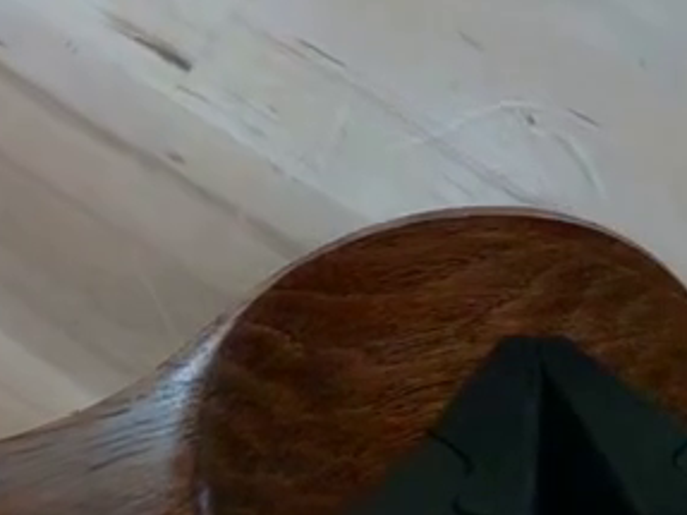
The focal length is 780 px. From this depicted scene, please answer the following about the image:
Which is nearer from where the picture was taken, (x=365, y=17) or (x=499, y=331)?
(x=499, y=331)

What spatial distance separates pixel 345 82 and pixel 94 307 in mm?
52

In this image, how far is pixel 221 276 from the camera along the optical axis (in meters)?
0.124

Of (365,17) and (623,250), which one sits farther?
(365,17)

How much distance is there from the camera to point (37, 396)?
12.5cm

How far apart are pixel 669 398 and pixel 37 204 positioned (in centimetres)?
10.0

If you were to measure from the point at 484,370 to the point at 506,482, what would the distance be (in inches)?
1.02

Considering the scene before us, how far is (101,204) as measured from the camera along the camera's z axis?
0.424 ft

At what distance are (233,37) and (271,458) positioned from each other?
0.069 metres

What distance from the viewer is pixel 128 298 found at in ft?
0.413

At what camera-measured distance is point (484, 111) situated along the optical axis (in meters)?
0.123

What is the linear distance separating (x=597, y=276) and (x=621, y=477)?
4.4cm

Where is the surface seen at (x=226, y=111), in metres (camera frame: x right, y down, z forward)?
(-0.018, -0.024, 0.129)

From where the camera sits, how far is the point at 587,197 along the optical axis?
0.388 ft

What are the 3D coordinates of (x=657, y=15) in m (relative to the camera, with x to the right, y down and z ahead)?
(0.052, -0.040, 0.122)

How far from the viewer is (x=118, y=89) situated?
0.436ft

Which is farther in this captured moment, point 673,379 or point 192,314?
point 192,314

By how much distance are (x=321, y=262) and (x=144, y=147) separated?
0.043 metres

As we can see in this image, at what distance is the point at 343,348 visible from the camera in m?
0.103

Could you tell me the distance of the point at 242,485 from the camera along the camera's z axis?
10.2 centimetres

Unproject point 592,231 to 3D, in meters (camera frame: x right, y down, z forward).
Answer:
(0.034, -0.004, 0.104)
